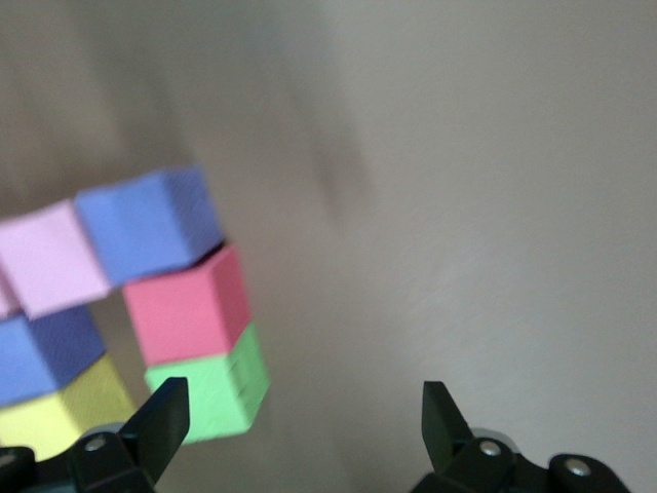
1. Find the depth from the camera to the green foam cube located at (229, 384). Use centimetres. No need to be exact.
27 cm.
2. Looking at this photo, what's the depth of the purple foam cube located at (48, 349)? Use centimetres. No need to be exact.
The camera is 28 cm from the purple foam cube located at (48, 349).
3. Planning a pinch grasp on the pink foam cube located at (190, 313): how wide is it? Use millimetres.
My estimate is 79 mm.
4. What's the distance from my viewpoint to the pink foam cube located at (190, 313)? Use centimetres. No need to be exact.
Estimated at 26 cm.
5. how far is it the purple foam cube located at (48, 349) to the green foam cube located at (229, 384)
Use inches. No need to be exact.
Roughly 5 in.
